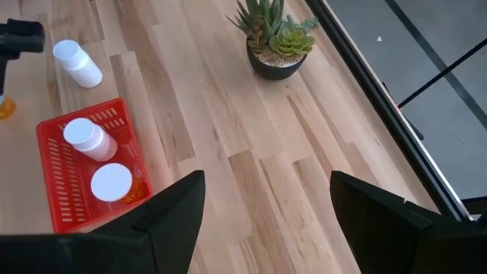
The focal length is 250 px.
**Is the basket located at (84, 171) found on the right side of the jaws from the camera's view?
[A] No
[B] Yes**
[A] No

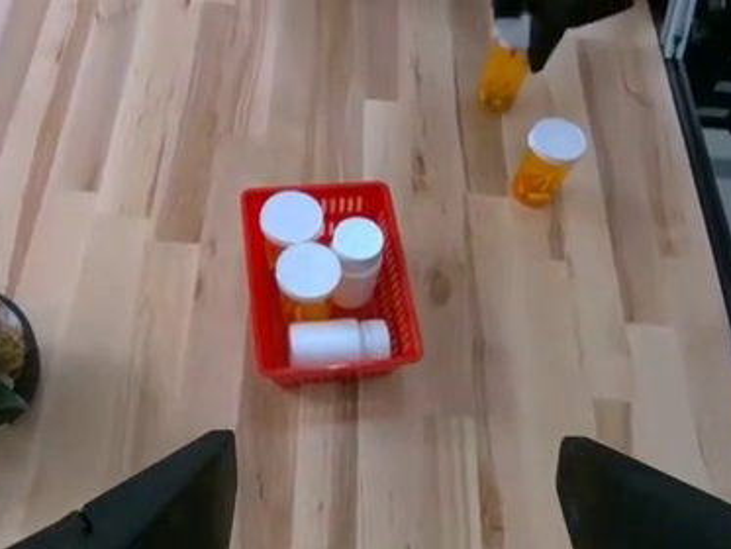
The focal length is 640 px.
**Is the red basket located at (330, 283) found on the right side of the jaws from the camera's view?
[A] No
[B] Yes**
[A] No

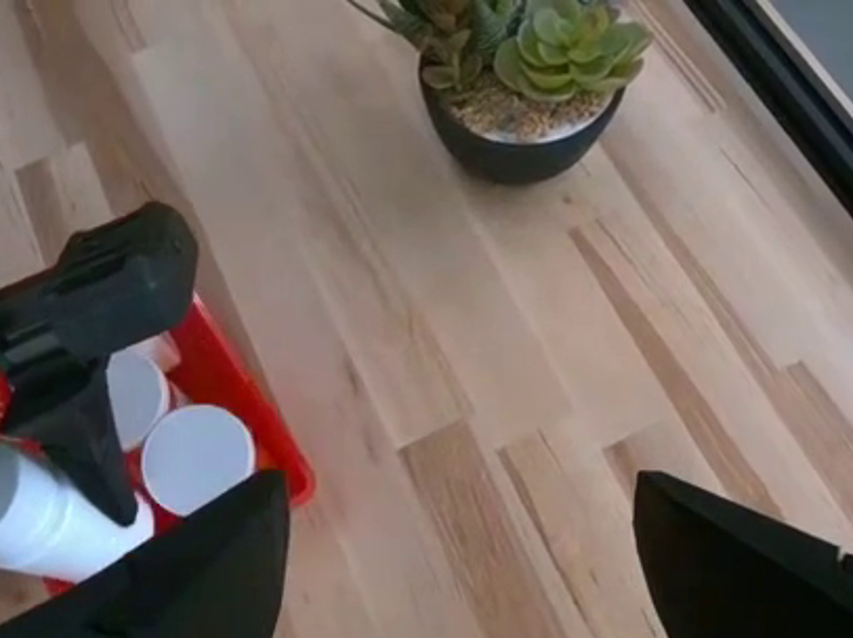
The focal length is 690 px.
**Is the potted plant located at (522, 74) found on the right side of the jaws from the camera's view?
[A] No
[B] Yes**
[B] Yes

